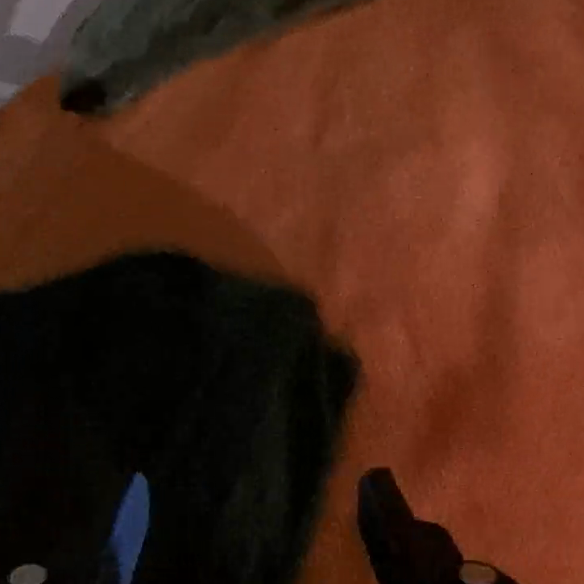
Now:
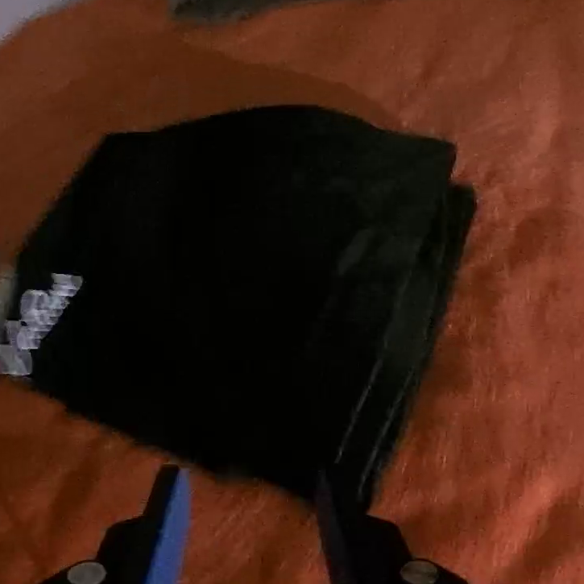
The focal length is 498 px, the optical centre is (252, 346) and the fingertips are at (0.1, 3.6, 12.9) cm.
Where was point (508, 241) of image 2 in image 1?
[414, 431]
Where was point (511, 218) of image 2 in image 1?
[420, 388]
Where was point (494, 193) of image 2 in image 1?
[396, 342]
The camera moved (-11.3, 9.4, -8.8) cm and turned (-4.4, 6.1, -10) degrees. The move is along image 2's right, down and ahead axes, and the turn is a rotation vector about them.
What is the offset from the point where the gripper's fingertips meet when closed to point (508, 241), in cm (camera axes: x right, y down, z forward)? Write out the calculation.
Match in image 1: (414, 431)
Lens distortion: too large to triangulate
Depth ≈ 27.3 cm
Right of the camera ≈ 15.8 cm
Down from the camera ≈ -6.5 cm
From the fingertips = (right, down, depth) - fingertips = (15.8, -6.5, 27.3) - (0.1, 3.6, 12.9) = (15.7, -10.1, 14.4) cm
Would the fingertips close on that exact spot? no
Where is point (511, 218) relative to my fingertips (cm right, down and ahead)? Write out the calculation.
Match in image 1: (420, 388)
Lens distortion: too large to triangulate
Depth ≈ 28.0 cm
Right of the camera ≈ 16.6 cm
Down from the camera ≈ -8.2 cm
From the fingertips = (right, down, depth) - fingertips = (16.6, -8.2, 28.0) - (0.1, 3.6, 12.9) = (16.5, -11.8, 15.1) cm
Would the fingertips close on that exact spot? no
